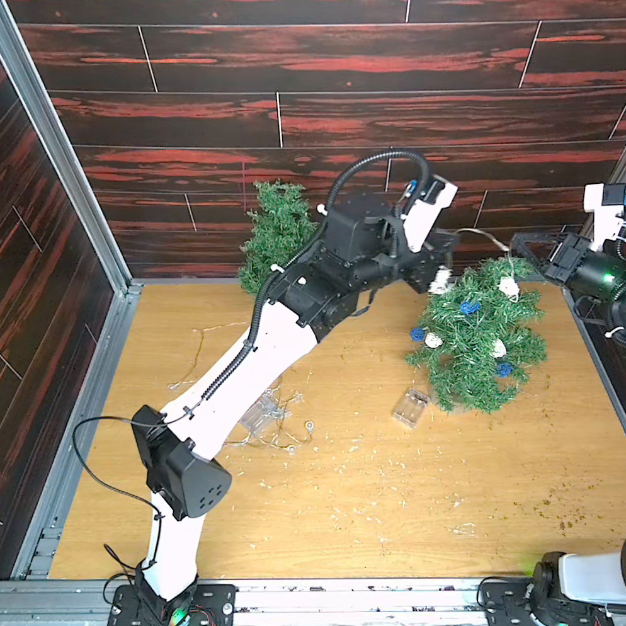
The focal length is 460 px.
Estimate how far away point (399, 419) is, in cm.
96.3
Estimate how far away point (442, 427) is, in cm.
96.3
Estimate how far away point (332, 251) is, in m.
0.530
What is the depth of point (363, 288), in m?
0.572
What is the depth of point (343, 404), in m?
0.990
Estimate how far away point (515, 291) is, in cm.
71.2
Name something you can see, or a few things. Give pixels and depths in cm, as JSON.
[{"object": "right clear battery box", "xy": [412, 404], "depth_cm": 98.4}]
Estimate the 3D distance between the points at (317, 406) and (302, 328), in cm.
51.5
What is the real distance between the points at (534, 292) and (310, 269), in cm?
42.9
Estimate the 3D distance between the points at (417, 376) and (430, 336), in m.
0.183
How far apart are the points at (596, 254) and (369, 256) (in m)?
0.314
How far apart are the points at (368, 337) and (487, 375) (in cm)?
34.7
